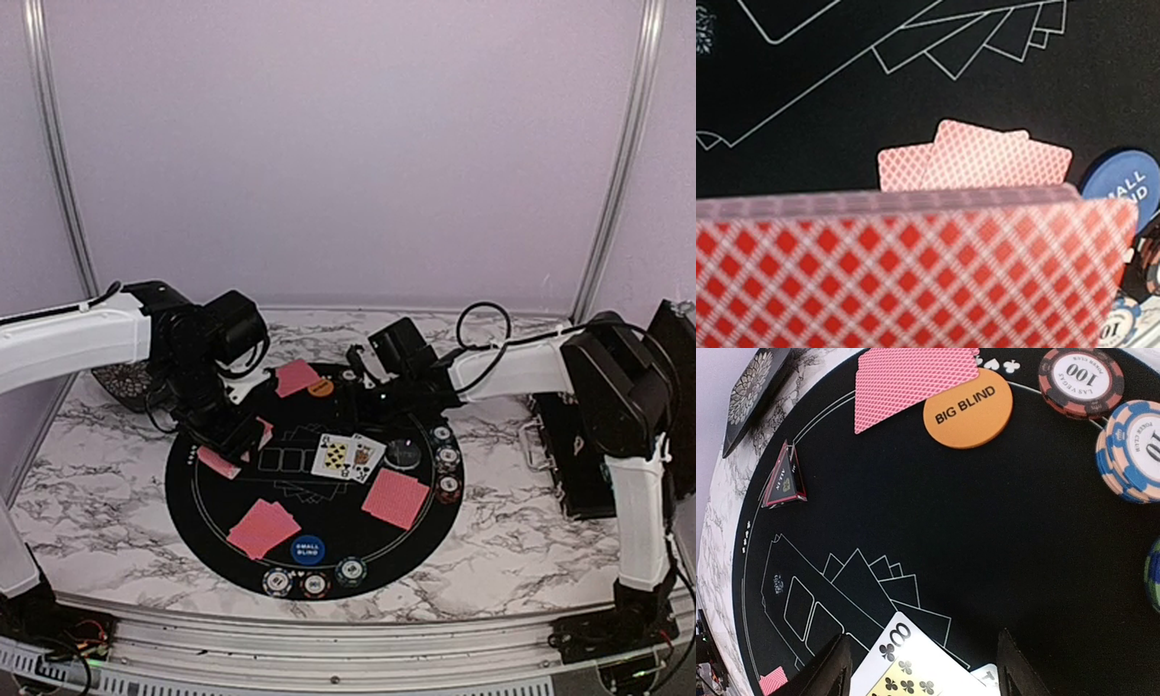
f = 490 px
Estimate, in the real 3D scene, the distance from the spot at pixel x=966, y=232 to the red-backed deck at x=846, y=328. Measure in cm. Return JSON.
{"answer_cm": 1.6}
What's the z-distance of the spot at pixel x=966, y=232 from the camera? Measure in cm. Return JSON.
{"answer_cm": 4.7}
Compare the spot at pixel x=933, y=94 with the red-backed deck at x=846, y=328: which one is closer to the camera? Return JSON.
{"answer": "red-backed deck at x=846, y=328"}
Give the depth of the spot at pixel x=1120, y=20 relative to the camera. Measure in cm. Return JSON.
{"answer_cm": 19.2}
Estimate the distance that separates the spot at pixel x=1145, y=221 and the spot at pixel x=738, y=51. Measure in cm. Return JSON.
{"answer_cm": 20.0}
